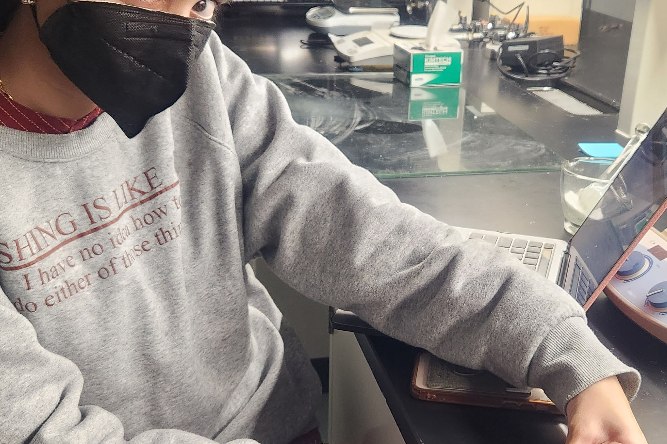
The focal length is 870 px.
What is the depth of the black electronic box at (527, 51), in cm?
215.9
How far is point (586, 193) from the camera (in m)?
1.109
